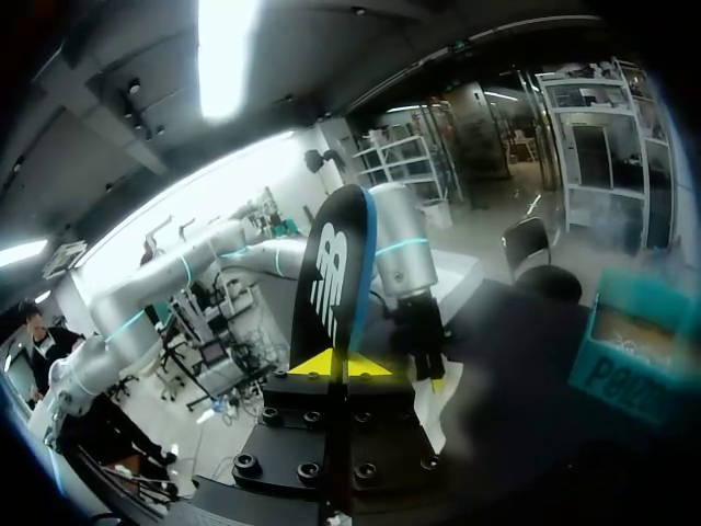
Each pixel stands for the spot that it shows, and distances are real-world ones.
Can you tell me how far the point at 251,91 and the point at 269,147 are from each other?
4.839ft

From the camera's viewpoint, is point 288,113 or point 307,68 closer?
point 307,68

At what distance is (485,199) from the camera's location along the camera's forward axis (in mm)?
3492

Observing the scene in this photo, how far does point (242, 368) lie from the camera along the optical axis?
1.809m

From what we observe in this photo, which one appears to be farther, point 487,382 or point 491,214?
point 491,214

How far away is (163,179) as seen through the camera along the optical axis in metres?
3.477

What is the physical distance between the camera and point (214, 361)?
1.705 m

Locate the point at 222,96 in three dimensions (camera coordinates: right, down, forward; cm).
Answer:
(-112.1, -157.3, 151.3)

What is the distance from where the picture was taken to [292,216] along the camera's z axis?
4954 millimetres

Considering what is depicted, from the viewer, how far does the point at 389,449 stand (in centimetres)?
5.1

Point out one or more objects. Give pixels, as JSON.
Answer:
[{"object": "teal shoebox", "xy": [630, 351]}, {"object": "insole", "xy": [334, 275]}]

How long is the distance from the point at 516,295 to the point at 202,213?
16.368ft

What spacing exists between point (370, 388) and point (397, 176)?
186.73 inches

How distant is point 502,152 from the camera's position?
378.1cm

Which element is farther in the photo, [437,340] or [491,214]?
[491,214]

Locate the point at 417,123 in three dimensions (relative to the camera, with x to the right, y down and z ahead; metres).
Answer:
(1.162, -2.213, 2.974)

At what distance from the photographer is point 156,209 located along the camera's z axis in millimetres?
3528

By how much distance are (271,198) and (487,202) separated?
3.592 m
